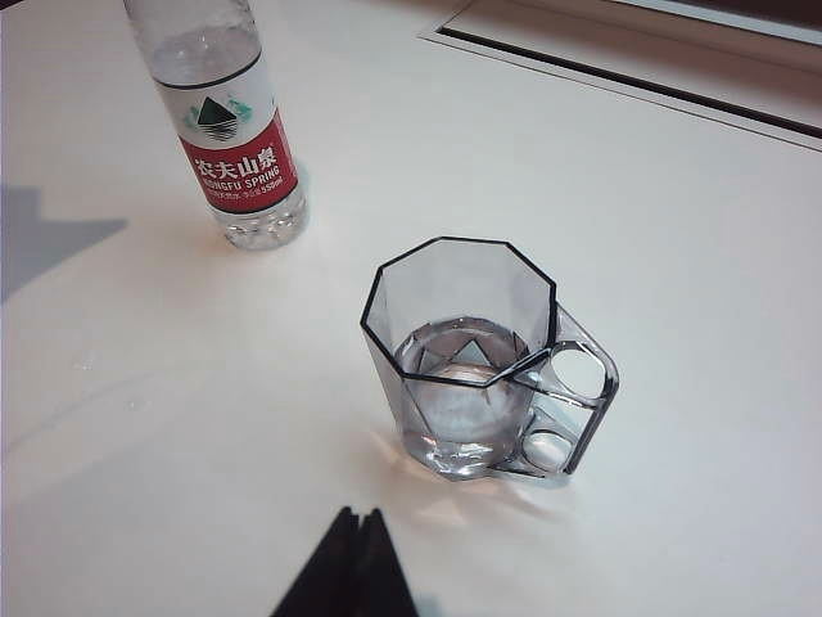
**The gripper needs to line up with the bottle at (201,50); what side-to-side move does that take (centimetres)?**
10.6 cm left

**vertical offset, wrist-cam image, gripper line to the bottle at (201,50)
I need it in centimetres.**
3.7 cm up

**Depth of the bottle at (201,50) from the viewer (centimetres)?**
about 29.7 cm

